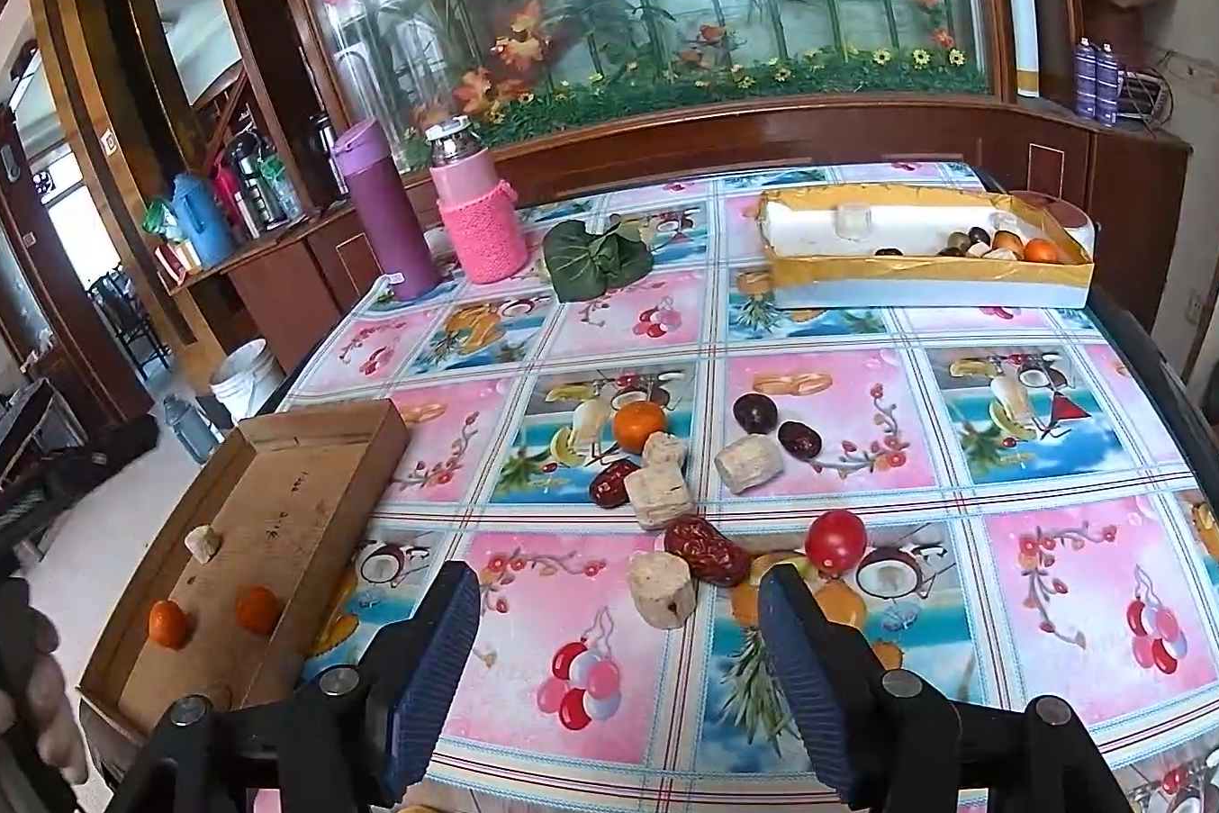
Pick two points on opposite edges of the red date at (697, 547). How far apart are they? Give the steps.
True size: about 4.5 cm
Endpoints: (669, 525), (742, 581)
Apparent size = sqrt((742 - 669)^2 + (581 - 525)^2) = 92 px
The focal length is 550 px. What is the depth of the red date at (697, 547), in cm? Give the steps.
Depth = focal length * true size / apparent size = 550 * 4.5 / 92 = 26.9 cm
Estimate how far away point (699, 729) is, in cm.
20.9
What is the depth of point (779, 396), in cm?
35.3
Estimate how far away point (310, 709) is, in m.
0.065
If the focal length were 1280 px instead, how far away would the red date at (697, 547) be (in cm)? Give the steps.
Depth = focal length * true size / apparent size = 1280 * 4.5 / 92 = 62.6 cm
